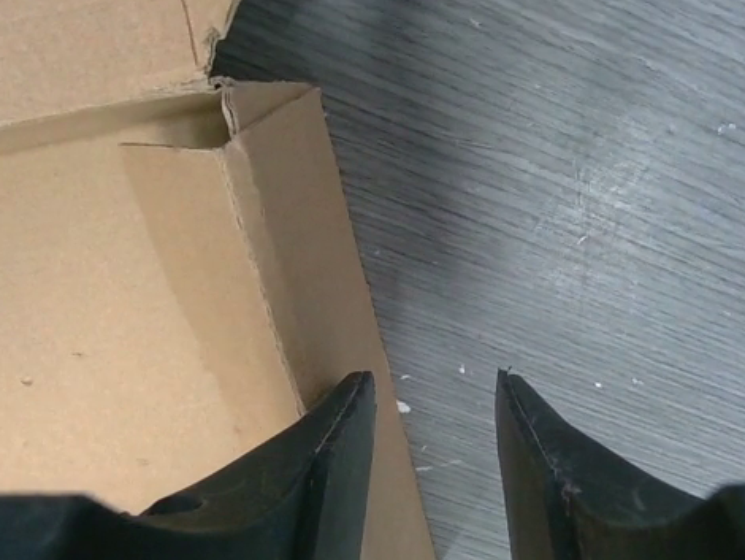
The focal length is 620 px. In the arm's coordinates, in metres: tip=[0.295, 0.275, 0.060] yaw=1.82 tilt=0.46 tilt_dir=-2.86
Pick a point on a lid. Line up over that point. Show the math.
Lid: pixel (68, 15)
Where the gripper would land: (434, 305)
Error right in the picture ≈ -0.063 m
Error up in the picture ≈ 0.080 m
Picture right, in the arm's axes = (cos(yaw), sin(yaw)) = (cos(1.82), sin(1.82)) = (-0.247, 0.969)
Picture up, in the arm's axes = (-sin(yaw), cos(yaw)) = (-0.969, -0.247)
Move = error right · picture right + error up · picture up = -0.063 · (-0.247, 0.969) + 0.080 · (-0.969, -0.247) = (-0.062, -0.081) m
Goal = tip + move = (0.295, 0.275) + (-0.062, -0.081) = (0.233, 0.194) m
Length of the move = √((-0.062)² + (-0.081)²) = 0.102 m
Lined up to begin with (within 0.02 m)? 0.102 ≥ 0.02, so no
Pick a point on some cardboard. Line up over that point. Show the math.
Cardboard: pixel (156, 292)
Where the gripper would land: (434, 305)
Error right in the picture ≈ -0.084 m
Error up in the picture ≈ 0.006 m
Picture right, in the arm's axes = (cos(yaw), sin(yaw)) = (cos(1.82), sin(1.82)) = (-0.247, 0.969)
Picture up, in the arm's axes = (-sin(yaw), cos(yaw)) = (-0.969, -0.247)
Move = error right · picture right + error up · picture up = -0.084 · (-0.247, 0.969) + 0.006 · (-0.969, -0.247) = (0.015, -0.083) m
Goal = tip + move = (0.295, 0.275) + (0.015, -0.083) = (0.310, 0.192) m
Length of the move = √(0.015² + (-0.083)²) = 0.084 m
Lined up to begin with (within 0.02 m)? 0.084 ≥ 0.02, so no
